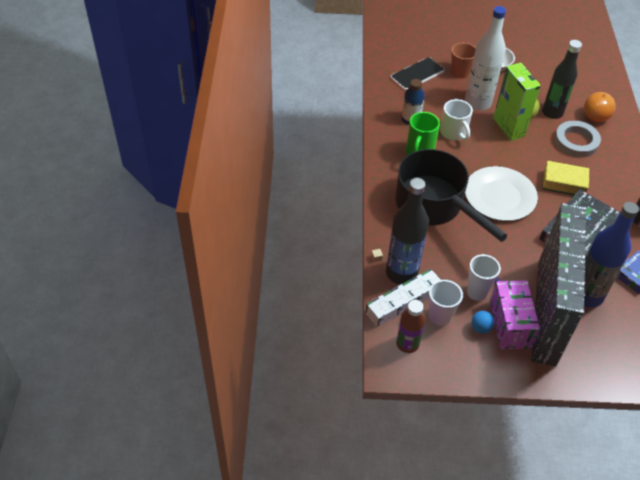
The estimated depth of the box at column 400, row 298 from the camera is 1.78 m.
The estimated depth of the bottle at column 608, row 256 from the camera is 1.68 m.
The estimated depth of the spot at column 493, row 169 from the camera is 2.06 m.
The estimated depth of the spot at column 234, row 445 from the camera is 2.11 m.
